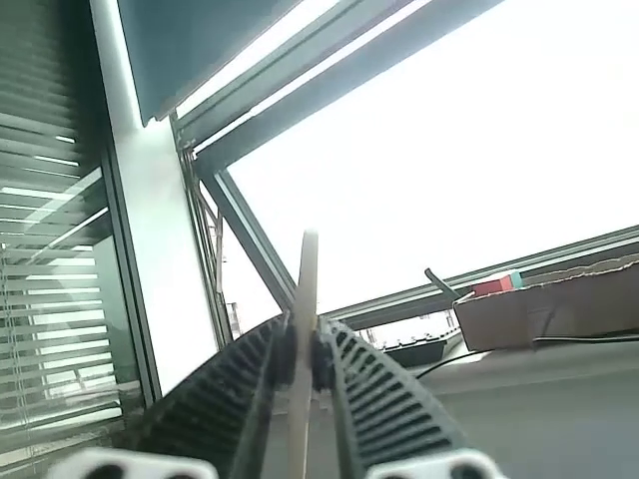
For this image, determine the depth of the spot at (x=271, y=87).
(a) 0.777 m
(b) 1.963 m
(c) 1.235 m
Answer: (a)
Find the distance between the spot at (x=70, y=257) and the camera.
(a) 1.208 m
(b) 0.721 m
Answer: (b)
How far away from the viewer does the spot at (x=178, y=215) sit?
(a) 0.245 m
(b) 0.566 m
(c) 0.860 m
(d) 0.372 m
Answer: (c)
Any idea how far the spot at (x=319, y=94) is from the spot at (x=245, y=21)?
(a) 0.104 m
(b) 0.161 m
(c) 0.044 m
(d) 0.067 m
Answer: (b)
